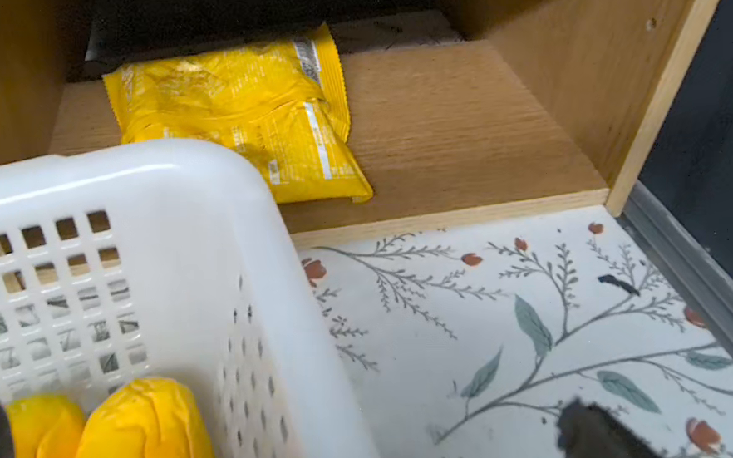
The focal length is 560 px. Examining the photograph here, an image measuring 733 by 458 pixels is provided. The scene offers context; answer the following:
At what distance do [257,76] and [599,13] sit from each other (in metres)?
0.19

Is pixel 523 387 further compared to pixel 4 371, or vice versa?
pixel 523 387

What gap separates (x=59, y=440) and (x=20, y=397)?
0.106 feet

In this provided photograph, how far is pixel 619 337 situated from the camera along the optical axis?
0.906 feet

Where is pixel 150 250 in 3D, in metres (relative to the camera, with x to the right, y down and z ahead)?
(-0.074, 0.006, 0.187)

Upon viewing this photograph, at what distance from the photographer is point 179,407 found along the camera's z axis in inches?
7.32

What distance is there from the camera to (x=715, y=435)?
252mm

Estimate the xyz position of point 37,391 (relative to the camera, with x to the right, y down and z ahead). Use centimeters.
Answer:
(-11.9, 5.4, 20.0)

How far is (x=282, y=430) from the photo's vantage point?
0.457ft

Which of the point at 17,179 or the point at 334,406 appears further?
the point at 17,179

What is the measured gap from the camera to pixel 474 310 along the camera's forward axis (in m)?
0.28

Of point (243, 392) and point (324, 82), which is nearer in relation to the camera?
point (243, 392)

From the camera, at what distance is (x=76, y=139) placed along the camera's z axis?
0.978 feet

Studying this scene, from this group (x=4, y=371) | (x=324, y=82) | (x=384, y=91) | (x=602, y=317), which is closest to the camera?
(x=4, y=371)

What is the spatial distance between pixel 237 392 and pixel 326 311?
96 mm

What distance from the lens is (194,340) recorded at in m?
0.20

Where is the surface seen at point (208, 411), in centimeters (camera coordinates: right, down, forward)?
(-5.9, 6.0, 21.0)

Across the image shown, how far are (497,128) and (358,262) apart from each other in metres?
0.12

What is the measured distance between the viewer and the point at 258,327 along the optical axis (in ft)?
0.49

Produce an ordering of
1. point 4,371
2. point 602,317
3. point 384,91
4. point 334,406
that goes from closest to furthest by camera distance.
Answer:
point 334,406, point 4,371, point 602,317, point 384,91

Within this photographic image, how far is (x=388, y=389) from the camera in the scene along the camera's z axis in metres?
0.25

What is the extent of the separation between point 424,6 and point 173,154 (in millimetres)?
341

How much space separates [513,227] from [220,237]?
18.3cm
